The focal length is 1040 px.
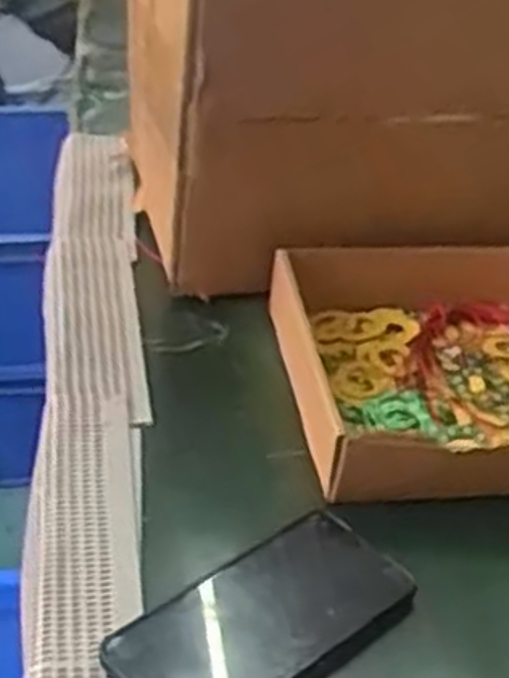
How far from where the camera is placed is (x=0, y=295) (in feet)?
4.623

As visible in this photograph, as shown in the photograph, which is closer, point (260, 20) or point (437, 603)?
point (437, 603)

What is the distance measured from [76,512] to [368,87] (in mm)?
317

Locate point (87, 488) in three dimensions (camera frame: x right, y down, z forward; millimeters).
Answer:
(-102, 91, 625)

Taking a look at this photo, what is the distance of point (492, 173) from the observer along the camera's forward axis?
76.1 centimetres

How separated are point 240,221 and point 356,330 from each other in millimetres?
117

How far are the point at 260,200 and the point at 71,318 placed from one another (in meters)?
0.156

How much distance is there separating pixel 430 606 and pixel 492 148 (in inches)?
13.14

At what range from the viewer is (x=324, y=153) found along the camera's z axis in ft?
2.387

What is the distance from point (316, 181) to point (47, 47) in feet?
3.506

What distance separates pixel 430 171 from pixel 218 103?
0.163 metres

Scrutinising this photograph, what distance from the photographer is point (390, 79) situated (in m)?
0.683

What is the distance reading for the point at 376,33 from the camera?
0.655 metres

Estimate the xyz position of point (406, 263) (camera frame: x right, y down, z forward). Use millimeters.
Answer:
(106, -51, 756)

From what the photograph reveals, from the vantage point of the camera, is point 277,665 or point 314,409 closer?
point 277,665

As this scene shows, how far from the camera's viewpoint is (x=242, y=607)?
1.716ft

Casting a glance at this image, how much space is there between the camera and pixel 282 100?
68.1 centimetres

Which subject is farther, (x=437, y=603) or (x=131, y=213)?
(x=131, y=213)

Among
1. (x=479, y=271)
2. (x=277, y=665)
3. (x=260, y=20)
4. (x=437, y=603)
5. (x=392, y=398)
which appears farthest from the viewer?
(x=479, y=271)

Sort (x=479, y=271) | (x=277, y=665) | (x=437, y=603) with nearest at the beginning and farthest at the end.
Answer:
(x=277, y=665) < (x=437, y=603) < (x=479, y=271)

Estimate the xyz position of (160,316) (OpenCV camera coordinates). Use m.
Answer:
(-0.068, -0.015, 0.754)

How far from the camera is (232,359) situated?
720 millimetres

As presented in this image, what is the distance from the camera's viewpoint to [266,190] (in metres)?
0.749
